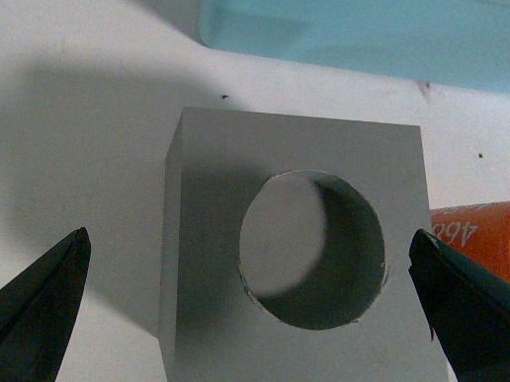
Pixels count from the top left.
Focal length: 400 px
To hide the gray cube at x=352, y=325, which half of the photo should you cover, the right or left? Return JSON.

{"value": "right"}

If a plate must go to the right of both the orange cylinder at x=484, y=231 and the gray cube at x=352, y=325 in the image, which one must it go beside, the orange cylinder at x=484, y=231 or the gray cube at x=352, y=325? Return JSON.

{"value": "the orange cylinder"}

